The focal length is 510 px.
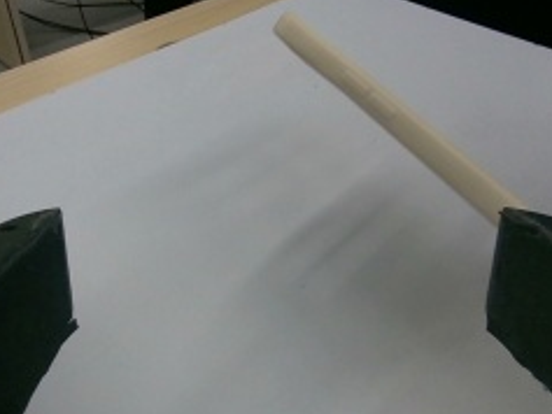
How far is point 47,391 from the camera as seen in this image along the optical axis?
8.87 inches

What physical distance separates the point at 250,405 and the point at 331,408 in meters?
0.037

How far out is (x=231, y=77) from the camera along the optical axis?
44.0 centimetres

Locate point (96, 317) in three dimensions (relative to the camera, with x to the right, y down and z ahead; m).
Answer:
(-0.093, 0.057, 0.256)

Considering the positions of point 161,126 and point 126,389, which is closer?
point 126,389

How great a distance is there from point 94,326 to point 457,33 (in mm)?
460

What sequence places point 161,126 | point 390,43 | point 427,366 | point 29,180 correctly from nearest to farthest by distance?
point 427,366
point 29,180
point 161,126
point 390,43

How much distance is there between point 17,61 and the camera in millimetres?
1649

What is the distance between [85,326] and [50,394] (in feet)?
0.122

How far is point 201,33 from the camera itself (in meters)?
0.546

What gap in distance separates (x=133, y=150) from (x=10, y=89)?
6.91 inches

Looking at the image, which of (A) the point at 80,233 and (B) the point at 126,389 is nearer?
(B) the point at 126,389

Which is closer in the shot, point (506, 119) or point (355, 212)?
point (355, 212)

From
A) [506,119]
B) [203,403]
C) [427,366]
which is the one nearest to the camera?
[203,403]

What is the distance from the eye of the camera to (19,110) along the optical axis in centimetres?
38.2

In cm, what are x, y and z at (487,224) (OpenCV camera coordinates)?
(13.5, 1.1, 33.4)

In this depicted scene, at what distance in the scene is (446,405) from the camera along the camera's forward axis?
0.794 ft

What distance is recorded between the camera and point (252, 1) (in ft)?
2.019

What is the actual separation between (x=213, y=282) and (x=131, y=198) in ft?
0.281

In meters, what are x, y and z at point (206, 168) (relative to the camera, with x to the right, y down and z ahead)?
(-0.049, -0.027, 0.349)

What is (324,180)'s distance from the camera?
35.2cm

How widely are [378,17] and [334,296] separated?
0.376 metres

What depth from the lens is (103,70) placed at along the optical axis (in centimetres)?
47.6
